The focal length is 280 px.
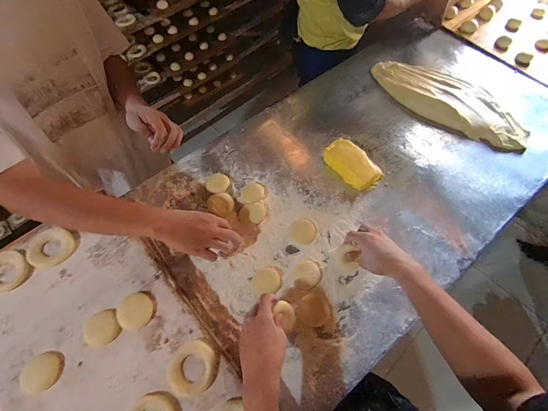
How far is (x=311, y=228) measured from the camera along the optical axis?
63.9 cm

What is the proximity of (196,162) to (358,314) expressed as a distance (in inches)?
20.92

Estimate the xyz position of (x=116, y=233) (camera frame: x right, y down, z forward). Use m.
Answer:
(-0.293, 0.052, 0.519)

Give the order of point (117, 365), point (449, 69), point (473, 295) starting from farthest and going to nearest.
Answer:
point (473, 295) > point (449, 69) > point (117, 365)

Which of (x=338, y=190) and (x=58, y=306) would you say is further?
(x=338, y=190)

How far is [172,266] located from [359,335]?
0.413m

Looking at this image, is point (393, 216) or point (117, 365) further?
point (393, 216)

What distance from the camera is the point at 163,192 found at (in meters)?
0.695

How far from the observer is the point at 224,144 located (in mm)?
767

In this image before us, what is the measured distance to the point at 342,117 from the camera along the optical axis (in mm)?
821

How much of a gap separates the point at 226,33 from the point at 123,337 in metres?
1.662

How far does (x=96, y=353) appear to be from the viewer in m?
0.488

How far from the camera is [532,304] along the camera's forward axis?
1.425 meters

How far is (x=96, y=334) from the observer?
499 mm

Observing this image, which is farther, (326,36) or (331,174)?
(326,36)

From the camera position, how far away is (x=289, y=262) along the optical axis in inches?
23.91

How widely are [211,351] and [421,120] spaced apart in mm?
783

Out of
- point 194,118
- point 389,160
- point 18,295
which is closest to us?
point 18,295

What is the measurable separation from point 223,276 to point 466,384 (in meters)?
0.449

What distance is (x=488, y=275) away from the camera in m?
1.511

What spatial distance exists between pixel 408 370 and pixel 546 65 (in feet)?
4.293

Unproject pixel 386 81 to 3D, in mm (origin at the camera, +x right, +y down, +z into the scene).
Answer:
(340, -376, 843)

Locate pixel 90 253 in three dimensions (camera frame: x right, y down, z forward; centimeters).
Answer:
(-37.5, 9.9, 56.9)
